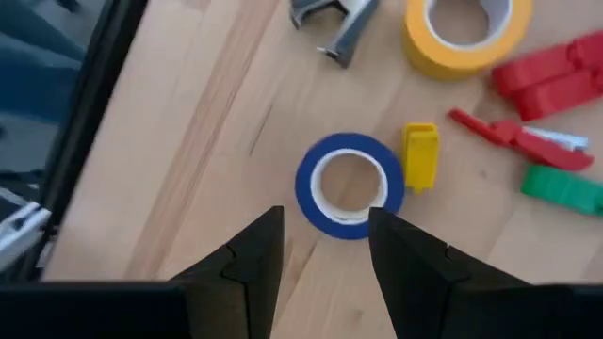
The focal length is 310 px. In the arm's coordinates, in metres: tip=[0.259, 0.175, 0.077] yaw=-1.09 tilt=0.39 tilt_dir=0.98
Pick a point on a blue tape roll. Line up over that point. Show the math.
Blue tape roll: at (344, 224)
Where the gripper would land: (344, 196)
Error right in the image ≈ 0.001 m
Error up in the image ≈ -0.013 m
Image right, in the arm's axes = (cos(yaw), sin(yaw)) = (cos(-1.09), sin(-1.09)) = (0.462, -0.887)
Image up, in the arm's axes = (-sin(yaw), cos(yaw)) = (0.887, 0.462)
Move = error right × image right + error up × image up = 0.001 × (0.462, -0.887) + (-0.013) × (0.887, 0.462) = (-0.011, -0.007) m
New position = tip + move = (0.259, 0.175) + (-0.011, -0.007) = (0.248, 0.168) m
Distance to move = √((-0.011)² + (-0.007)²) = 0.013 m
Lined up before the move (within 0.02 m)? 0.013 < 0.02, so yes
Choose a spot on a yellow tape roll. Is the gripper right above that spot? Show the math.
Yellow tape roll: at (448, 61)
Where the gripper would land: (344, 196)
Error right in the image ≈ 0.056 m
Error up in the image ≈ 0.076 m
Image right, in the arm's axes = (cos(yaw), sin(yaw)) = (cos(-1.09), sin(-1.09)) = (0.462, -0.887)
Image up, in the arm's axes = (-sin(yaw), cos(yaw)) = (0.887, 0.462)
Move = error right × image right + error up × image up = 0.056 × (0.462, -0.887) + 0.076 × (0.887, 0.462) = (0.093, -0.015) m
New position = tip + move = (0.259, 0.175) + (0.093, -0.015) = (0.352, 0.160) m
Distance to move = √(0.093² + (-0.015)²) = 0.094 m
Lined up (within 0.02 m)? 0.094 ≥ 0.02, so no
